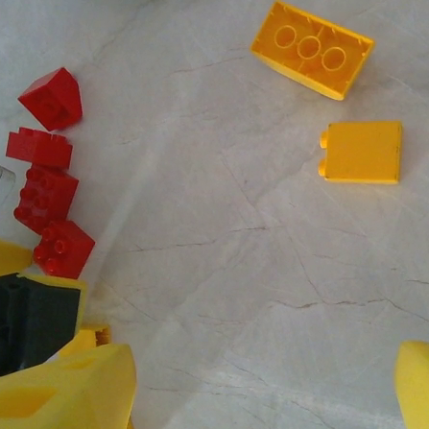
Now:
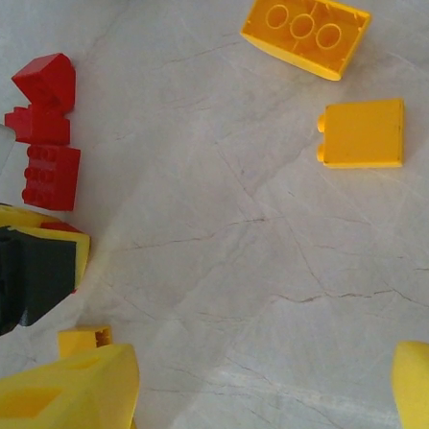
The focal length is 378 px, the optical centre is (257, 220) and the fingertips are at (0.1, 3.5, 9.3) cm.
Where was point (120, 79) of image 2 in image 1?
[127, 85]
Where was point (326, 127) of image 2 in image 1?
[328, 143]
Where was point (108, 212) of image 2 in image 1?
[111, 215]
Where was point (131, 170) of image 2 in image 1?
[135, 174]
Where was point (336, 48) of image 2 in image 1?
[340, 70]
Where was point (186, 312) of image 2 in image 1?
[186, 314]
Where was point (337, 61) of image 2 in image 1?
[341, 83]
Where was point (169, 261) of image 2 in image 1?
[170, 264]
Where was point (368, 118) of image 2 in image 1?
[368, 138]
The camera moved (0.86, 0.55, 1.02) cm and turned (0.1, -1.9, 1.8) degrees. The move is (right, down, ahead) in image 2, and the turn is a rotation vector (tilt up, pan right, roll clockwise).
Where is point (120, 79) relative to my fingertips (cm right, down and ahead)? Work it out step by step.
Same point in image 1: (127, 85)
Lens distortion: small
Corrected for the turn = (127, 85) rotated by (-0.1, 1.9, -1.8) degrees = (137, 91)
Shift in x = 137 - 120 = 17 px
Pixels from centre = 137 - 257 = -120 px
Depth = (focal length · move right - pixels from centre · move ahead) / shift = (378 · 0.86 - (-120) · 1.02) / 17 = (325.08 - (-122.4)) / 17 = 447.48 / 17 = 26.3 cm
Right of the camera = (x - centre x) · depth / focal length = (120 - 257) · 26.3 / 378 = -9.5 cm
Down from the camera = (y - centre y) · depth / focal length = (79 - 220) · 26.3 / 378 = -9.8 cm
From the fingertips = (right, down, depth) - fingertips = (-9.5, -9.8, 26.3) - (0.1, 3.5, 9.3) = (-9.6, -13.3, 17.0) cm
Between the fingers? no
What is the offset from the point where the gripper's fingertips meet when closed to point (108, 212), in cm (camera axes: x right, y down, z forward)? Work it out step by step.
Same point in image 1: (111, 215)
Lens distortion: small
Corrected for the turn = (111, 215) rotated by (-0.1, 1.9, -1.8) degrees = (125, 220)
Shift in x = 125 - 108 = 17 px
Pixels from centre = 125 - 257 = -132 px
Depth = (focal length · move right - pixels from centre · move ahead) / shift = (378 · 0.86 - (-132) · 1.02) / 17 = (325.08 - (-134.64)) / 17 = 459.72 / 17 = 27.0 cm
Right of the camera = (x - centre x) · depth / focal length = (108 - 257) · 27.0 / 378 = -10.6 cm
Down from the camera = (y - centre y) · depth / focal length = (212 - 220) · 27.0 / 378 = -0.6 cm
From the fingertips = (right, down, depth) - fingertips = (-10.6, -0.6, 27.0) - (0.1, 3.5, 9.3) = (-10.7, -4.1, 17.7) cm
Between the fingers? no
